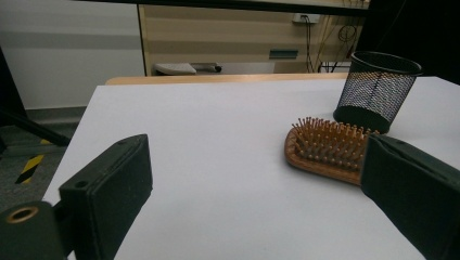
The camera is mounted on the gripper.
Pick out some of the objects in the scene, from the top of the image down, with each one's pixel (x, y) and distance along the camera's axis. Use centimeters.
1. black mesh pen holder: [377, 86], 30.3 cm
2. brown wooden hairbrush: [314, 145], 25.8 cm

